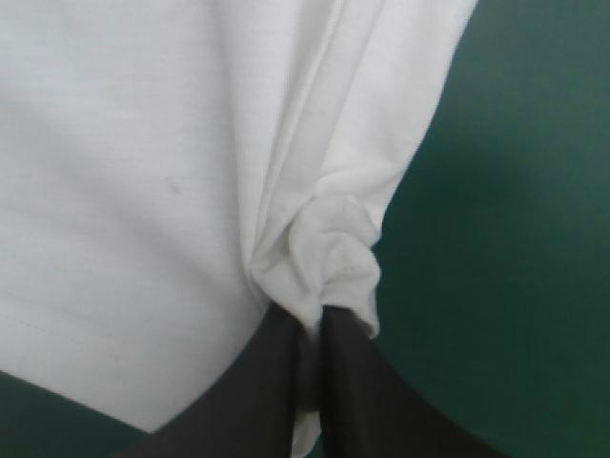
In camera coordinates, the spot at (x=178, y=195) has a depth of 13.1 cm.
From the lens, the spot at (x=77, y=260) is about 14.5 cm away.
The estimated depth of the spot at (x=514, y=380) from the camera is 15.1 cm.
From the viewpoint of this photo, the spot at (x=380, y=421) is 6.8 cm away.
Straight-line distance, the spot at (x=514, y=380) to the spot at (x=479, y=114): 8.6 cm.
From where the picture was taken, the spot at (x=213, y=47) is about 12.0 cm away.
